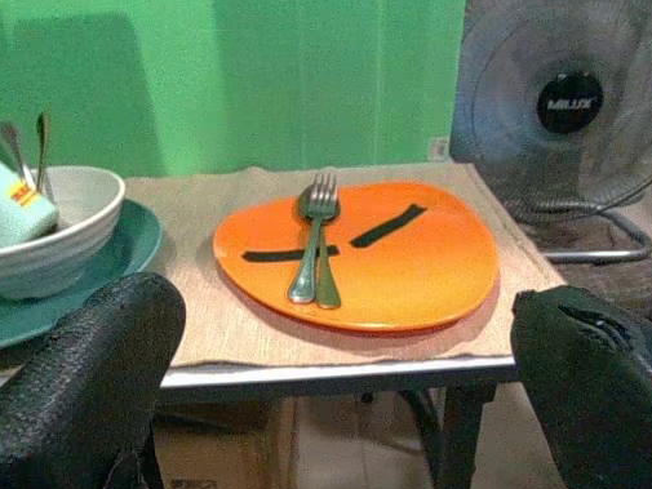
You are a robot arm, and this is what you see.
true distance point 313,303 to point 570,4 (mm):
693
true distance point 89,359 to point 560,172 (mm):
984
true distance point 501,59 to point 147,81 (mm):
543
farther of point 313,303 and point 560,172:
point 560,172
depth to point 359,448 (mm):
997
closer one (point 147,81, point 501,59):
point 147,81
